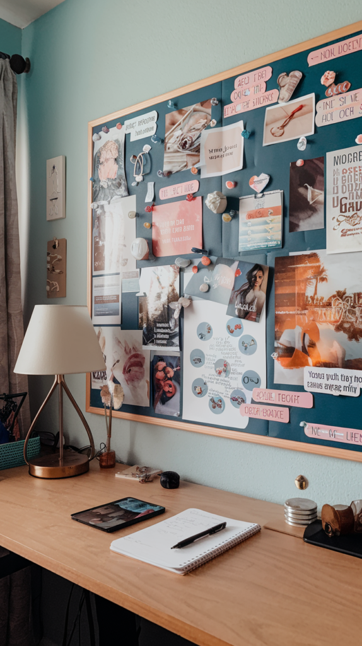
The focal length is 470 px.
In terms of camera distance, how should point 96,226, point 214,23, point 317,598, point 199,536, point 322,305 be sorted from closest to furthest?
point 317,598, point 199,536, point 322,305, point 214,23, point 96,226

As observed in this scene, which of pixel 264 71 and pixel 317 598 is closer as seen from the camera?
pixel 317 598

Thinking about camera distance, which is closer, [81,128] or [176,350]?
[176,350]

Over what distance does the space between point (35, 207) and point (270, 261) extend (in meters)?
1.23

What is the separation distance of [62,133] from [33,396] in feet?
3.74

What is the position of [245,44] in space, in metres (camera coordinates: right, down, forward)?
(0.19, -0.82, 1.39)

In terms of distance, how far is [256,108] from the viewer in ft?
4.43

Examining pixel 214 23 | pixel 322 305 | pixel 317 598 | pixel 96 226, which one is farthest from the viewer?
pixel 96 226

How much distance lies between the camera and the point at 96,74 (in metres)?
1.82

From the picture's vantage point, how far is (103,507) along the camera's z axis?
124 centimetres

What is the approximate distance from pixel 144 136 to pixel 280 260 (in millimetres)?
712

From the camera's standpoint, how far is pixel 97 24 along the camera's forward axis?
1.81 metres

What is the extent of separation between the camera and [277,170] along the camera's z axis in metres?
1.31

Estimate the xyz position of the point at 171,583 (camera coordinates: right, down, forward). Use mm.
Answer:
(-17, 494, 888)

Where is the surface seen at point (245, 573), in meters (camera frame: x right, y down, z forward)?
(0.13, 0.50, 0.93)

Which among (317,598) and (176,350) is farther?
(176,350)

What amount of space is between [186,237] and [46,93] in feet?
3.54

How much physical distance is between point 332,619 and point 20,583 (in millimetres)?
1422

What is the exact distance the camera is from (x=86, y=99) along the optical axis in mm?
1867

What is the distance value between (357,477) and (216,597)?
1.67 feet

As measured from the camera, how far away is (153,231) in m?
1.61

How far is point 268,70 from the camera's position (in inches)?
52.0

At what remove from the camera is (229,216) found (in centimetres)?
139
